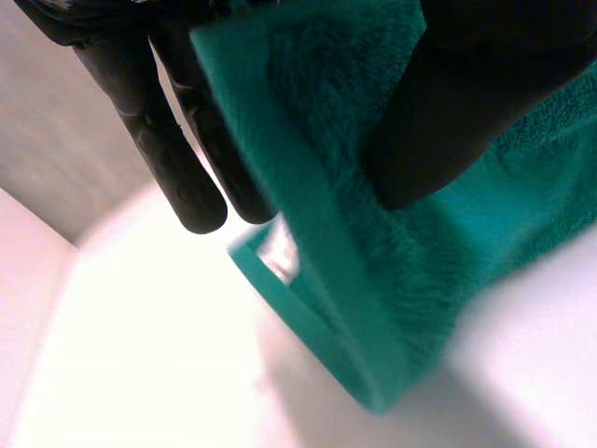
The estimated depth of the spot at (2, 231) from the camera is 54 cm.
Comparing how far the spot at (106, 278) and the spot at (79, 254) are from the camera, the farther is the spot at (79, 254).
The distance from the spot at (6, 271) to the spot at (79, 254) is 15 cm.
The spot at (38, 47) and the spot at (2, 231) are 29 cm apart.
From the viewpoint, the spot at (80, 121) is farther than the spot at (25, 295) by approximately 13 cm.
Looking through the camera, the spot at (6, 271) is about 50 cm away.
